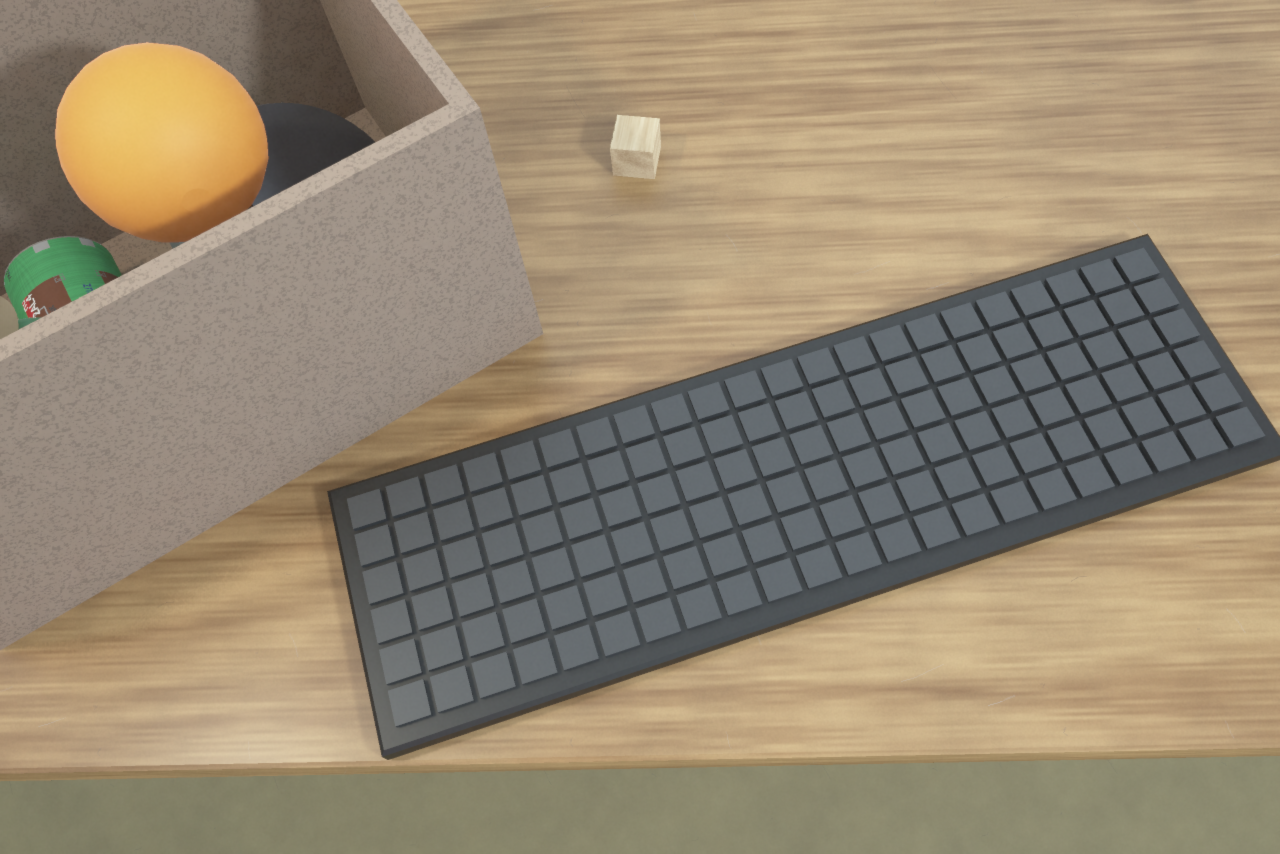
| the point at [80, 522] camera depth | 456 millimeters |
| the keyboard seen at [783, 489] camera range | 489 millimeters |
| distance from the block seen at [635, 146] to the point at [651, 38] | 105 millimeters |
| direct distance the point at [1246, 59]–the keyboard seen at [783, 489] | 385 millimeters |
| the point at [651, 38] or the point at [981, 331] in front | the point at [981, 331] |
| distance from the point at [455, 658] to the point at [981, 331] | 297 millimeters |
